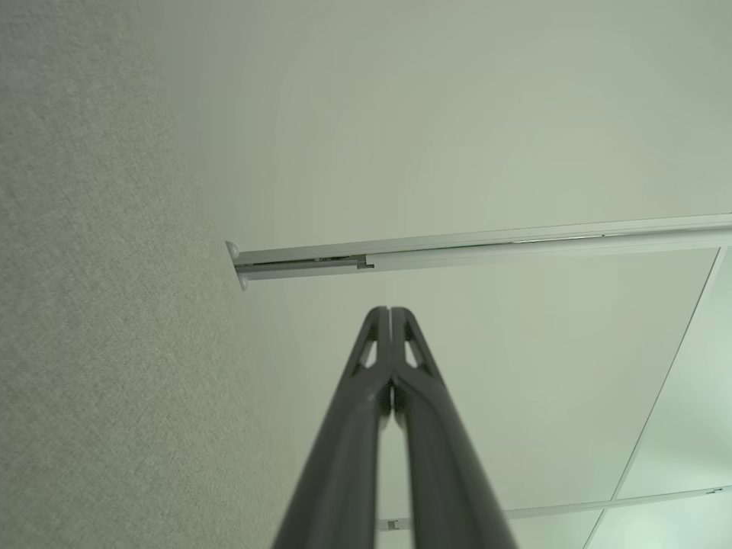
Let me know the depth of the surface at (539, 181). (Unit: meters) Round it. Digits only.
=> 0.70
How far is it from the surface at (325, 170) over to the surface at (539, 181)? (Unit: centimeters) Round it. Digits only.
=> 41
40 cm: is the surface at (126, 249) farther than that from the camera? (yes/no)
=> no
